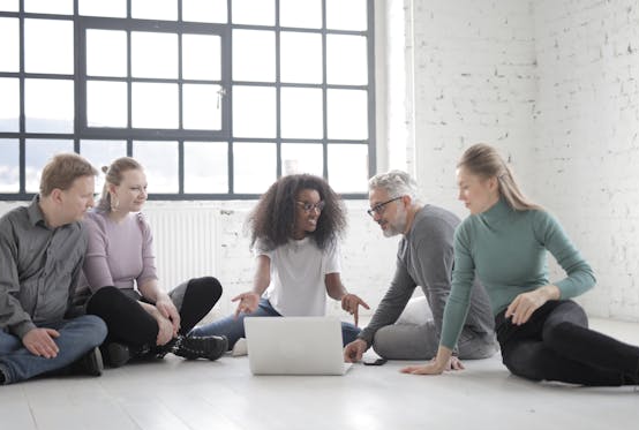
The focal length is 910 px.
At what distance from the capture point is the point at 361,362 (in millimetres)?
4049

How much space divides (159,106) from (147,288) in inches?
103

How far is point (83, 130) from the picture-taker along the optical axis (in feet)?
20.9

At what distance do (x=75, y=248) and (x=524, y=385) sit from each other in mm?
1887

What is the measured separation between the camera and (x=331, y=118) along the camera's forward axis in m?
7.08

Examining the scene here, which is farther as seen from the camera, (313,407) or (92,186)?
(92,186)

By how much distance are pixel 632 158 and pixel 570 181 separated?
73 centimetres

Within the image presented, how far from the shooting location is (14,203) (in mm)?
6121

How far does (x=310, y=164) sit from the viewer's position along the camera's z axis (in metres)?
7.02

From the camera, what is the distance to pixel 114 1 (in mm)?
6467

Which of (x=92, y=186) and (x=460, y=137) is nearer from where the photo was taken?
(x=92, y=186)

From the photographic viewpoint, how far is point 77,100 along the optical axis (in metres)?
6.36

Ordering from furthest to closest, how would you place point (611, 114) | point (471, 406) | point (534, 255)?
point (611, 114), point (534, 255), point (471, 406)

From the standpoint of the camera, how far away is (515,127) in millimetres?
7167

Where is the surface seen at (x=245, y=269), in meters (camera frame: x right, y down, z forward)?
(-0.54, 0.39, 6.61)

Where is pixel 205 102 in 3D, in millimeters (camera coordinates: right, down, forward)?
(-842, -838, 6702)

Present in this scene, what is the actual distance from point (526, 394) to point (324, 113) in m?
4.24

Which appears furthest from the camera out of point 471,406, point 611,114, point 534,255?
point 611,114

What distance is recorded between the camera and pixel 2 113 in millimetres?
6235

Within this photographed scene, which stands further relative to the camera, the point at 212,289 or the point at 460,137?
the point at 460,137

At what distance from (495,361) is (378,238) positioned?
9.62 feet

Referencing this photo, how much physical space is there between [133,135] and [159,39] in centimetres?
73

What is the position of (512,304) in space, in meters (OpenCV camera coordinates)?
(0.68, 0.31, 3.19)
